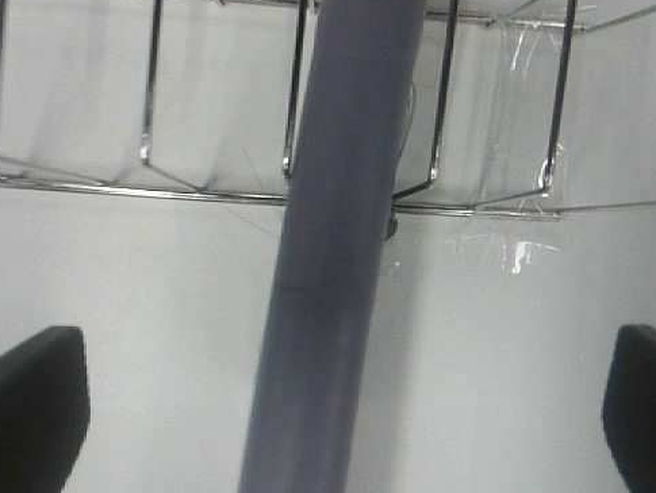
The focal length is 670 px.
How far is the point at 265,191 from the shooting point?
11.16 inches

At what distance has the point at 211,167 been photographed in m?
0.282

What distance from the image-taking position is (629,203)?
286mm

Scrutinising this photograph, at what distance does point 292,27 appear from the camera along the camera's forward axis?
0.278 m

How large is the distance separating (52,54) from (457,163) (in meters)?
0.172

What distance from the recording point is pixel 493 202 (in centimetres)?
28.5

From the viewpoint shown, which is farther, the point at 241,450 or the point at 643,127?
the point at 643,127

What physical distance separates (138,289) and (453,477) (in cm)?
20.5

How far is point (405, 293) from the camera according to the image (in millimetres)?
288

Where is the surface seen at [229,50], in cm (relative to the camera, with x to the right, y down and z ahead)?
(-4.1, -8.1, 27.7)

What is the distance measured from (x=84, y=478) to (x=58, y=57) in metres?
0.173

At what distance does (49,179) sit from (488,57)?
0.621ft

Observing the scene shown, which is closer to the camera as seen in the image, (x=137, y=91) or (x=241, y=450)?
(x=241, y=450)

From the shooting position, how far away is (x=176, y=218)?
0.933 ft

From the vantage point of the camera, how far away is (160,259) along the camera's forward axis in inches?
11.25

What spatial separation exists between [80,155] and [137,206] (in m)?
0.031

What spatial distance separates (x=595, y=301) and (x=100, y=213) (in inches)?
8.34

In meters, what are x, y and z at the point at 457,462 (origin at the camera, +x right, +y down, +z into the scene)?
(0.020, 0.032, 0.105)

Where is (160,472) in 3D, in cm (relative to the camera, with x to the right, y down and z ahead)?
(-1.8, 2.4, 7.6)

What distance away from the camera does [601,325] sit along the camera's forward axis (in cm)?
29.1
